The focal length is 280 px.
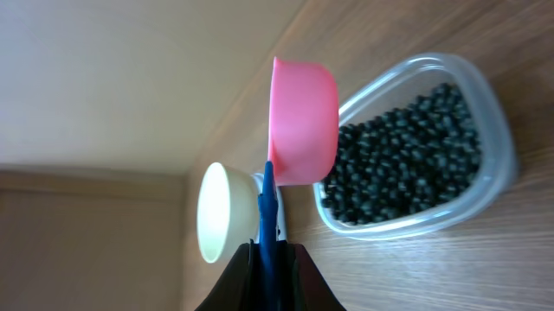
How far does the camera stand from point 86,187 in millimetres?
1065

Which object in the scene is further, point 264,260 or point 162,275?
point 162,275

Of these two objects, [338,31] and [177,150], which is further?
[177,150]

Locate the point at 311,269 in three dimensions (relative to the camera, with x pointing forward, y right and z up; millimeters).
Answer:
(73, 10, -30)

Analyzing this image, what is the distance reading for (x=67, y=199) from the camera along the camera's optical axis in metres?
1.024

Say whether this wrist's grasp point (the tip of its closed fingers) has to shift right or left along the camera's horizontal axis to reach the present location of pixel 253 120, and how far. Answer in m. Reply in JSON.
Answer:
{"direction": "left", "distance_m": 0.046}

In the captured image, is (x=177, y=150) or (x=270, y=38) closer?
(x=270, y=38)

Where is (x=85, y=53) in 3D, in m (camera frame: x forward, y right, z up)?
(0.556, -0.378, 0.204)

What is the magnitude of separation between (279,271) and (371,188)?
17.5 cm

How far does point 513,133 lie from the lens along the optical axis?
20.2cm

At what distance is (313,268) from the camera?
0.074m

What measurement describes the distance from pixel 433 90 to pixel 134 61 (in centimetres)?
57.9

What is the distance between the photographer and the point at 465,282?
21.8 centimetres

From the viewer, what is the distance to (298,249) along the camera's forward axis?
0.085 meters

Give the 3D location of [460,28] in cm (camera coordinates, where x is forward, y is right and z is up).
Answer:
(24.4, 16.4, 11.1)

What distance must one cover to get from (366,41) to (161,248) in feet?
3.546

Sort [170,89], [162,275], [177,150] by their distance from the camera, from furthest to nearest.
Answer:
[162,275] > [177,150] > [170,89]

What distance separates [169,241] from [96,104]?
2.101ft

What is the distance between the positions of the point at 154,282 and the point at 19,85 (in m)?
0.787

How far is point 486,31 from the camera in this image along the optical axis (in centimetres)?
22.5

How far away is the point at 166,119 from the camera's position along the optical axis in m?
0.809

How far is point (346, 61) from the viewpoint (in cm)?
37.3

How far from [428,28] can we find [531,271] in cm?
22.0

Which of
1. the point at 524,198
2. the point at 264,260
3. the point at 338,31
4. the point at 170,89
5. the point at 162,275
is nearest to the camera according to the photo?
the point at 264,260

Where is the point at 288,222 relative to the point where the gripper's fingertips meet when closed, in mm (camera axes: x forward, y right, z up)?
(359, 24, -74)

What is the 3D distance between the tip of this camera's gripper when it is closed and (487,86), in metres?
0.160

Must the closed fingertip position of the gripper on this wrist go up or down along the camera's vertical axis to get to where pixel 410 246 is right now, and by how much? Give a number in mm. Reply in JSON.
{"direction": "down", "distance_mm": 51}
